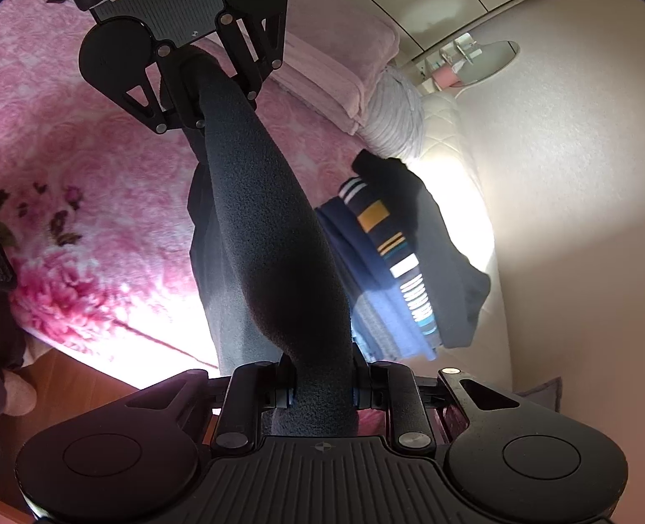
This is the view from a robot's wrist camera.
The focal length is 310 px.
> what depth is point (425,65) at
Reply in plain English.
The camera is 163.8cm from point (425,65).
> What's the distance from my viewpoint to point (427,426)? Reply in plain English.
6.1cm or so.
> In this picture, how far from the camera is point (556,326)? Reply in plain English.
64.2cm.
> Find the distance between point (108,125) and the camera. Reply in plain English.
It's about 48.5cm away.
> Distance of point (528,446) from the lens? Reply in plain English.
Roughly 4.7cm.
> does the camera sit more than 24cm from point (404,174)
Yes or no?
Yes.
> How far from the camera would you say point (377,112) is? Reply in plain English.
Roughly 94.7cm.
